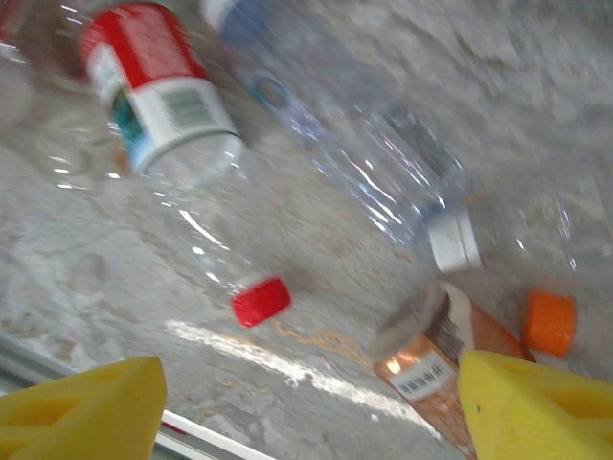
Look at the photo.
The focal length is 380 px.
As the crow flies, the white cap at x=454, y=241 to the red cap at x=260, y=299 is 4.0 inches.
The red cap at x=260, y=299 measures 0.7 inches across.
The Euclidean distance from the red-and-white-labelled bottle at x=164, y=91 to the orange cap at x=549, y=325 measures 8.8 inches.
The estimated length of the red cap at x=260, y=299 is 1.2 inches.
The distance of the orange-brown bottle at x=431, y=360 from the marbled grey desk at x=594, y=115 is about 6.4 inches.
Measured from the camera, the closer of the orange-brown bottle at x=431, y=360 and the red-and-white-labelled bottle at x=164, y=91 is the orange-brown bottle.
